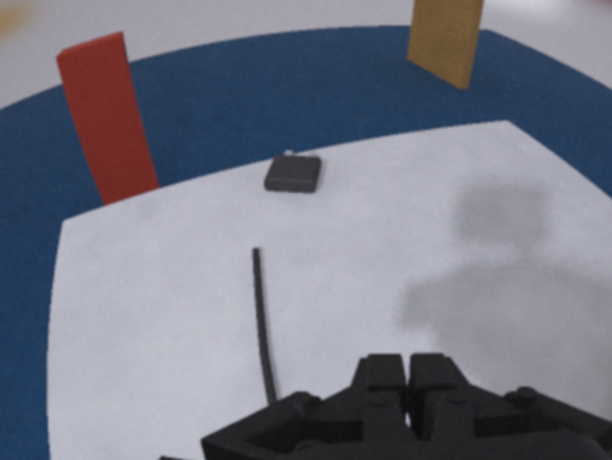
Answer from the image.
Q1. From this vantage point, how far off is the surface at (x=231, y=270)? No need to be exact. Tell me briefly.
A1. The surface at (x=231, y=270) sits 26 centimeters from the camera.

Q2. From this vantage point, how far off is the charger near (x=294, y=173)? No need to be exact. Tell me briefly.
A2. The charger near (x=294, y=173) sits 32 centimeters from the camera.

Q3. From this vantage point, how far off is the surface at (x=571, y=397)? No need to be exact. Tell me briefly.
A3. The surface at (x=571, y=397) sits 17 centimeters from the camera.

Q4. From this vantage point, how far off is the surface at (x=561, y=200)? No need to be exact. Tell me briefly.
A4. The surface at (x=561, y=200) sits 32 centimeters from the camera.

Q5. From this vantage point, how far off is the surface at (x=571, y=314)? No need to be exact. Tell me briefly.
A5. The surface at (x=571, y=314) sits 22 centimeters from the camera.

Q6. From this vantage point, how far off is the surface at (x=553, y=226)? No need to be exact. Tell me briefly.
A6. The surface at (x=553, y=226) sits 29 centimeters from the camera.

